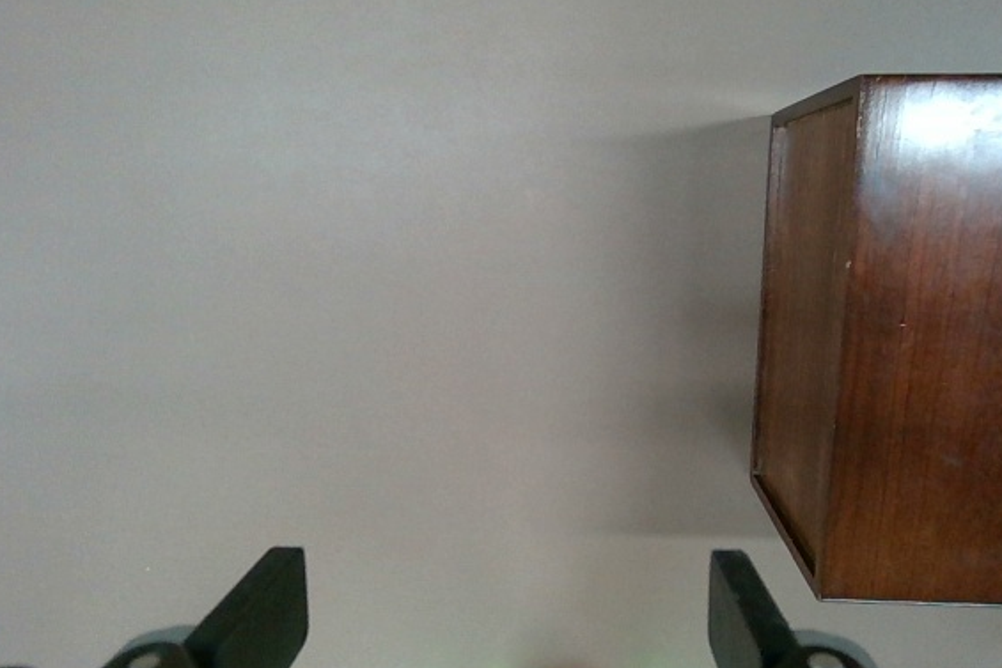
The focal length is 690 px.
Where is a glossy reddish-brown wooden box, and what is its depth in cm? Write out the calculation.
Pixel: (931, 420)
Opposite edges: (932, 77), (932, 599)
Size in the image = 599 - 77 = 522 px
Actual size ~ 33.6 cm
Depth = focal length * actual size / size in the image = 690 * 33.6 / 522 = 44.4 cm
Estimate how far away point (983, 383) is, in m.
0.429
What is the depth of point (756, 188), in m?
0.619
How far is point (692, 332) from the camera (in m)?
0.647
